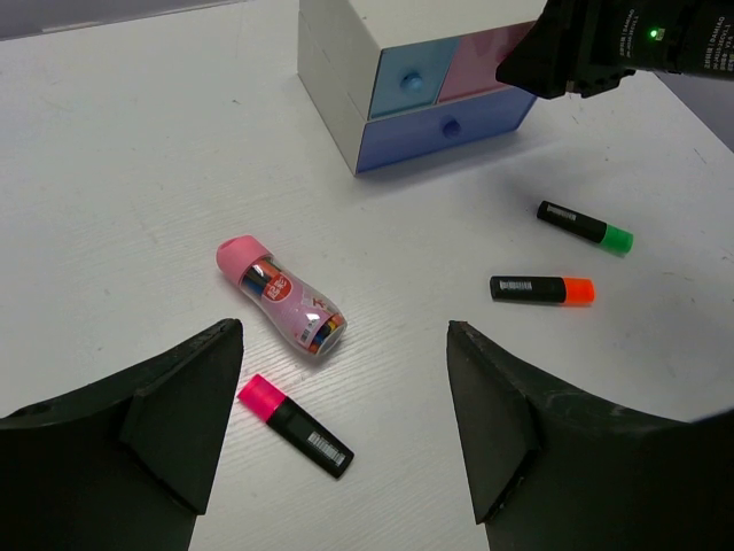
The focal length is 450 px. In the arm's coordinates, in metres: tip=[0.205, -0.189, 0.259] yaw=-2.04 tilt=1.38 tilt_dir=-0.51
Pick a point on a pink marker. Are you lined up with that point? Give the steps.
Pink marker: at (295, 425)
Going straight down, the gripper lands at: (301, 438)
Error right in the picture ≈ -0.006 m
Error up in the picture ≈ 0.010 m
Picture right, in the arm's axes = (cos(yaw), sin(yaw)) = (cos(-2.04), sin(-2.04)) = (-0.452, -0.892)
Picture up, in the arm's axes = (-sin(yaw), cos(yaw)) = (0.892, -0.452)
Move = error right × picture right + error up × picture up = -0.006 × (-0.452, -0.892) + 0.010 × (0.892, -0.452) = (0.012, 0.001) m
New position = tip + move = (0.205, -0.189) + (0.012, 0.001) = (0.217, -0.188) m
Length of the move = √(0.012² + 0.001²) = 0.012 m
Lined up (within 0.02 m)? 0.012 < 0.02, so yes
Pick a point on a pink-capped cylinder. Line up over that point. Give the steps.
Pink-capped cylinder: at (281, 299)
Going straight down, the gripper lands at: (301, 438)
Error right in the picture ≈ -0.026 m
Error up in the picture ≈ 0.107 m
Picture right, in the arm's axes = (cos(yaw), sin(yaw)) = (cos(-2.04), sin(-2.04)) = (-0.452, -0.892)
Picture up, in the arm's axes = (-sin(yaw), cos(yaw)) = (0.892, -0.452)
Move = error right × picture right + error up × picture up = -0.026 × (-0.452, -0.892) + 0.107 × (0.892, -0.452) = (0.107, -0.025) m
New position = tip + move = (0.205, -0.189) + (0.107, -0.025) = (0.312, -0.214) m
Length of the move = √(0.107² + (-0.025)²) = 0.110 m
Lined up already (within 0.02 m)? 0.110 ≥ 0.02, so no
